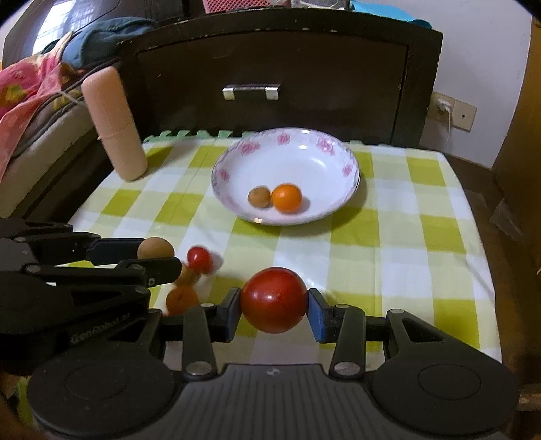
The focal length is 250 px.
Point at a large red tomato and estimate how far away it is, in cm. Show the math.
Pixel: (274, 300)
Opposite edges: (240, 300), (307, 300)
Size in the image = 307 - 240 = 67 px
Actual size ≈ 3.5 cm
Distance from the camera = focal length · actual size / size in the image = 250 · 3.5 / 67 = 13.1 cm
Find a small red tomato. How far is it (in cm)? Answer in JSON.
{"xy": [200, 258], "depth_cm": 24.4}
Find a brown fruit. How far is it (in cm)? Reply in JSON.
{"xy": [156, 249], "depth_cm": 16.8}
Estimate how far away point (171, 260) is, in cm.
16.4
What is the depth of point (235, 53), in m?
0.309
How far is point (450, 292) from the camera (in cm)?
21.0
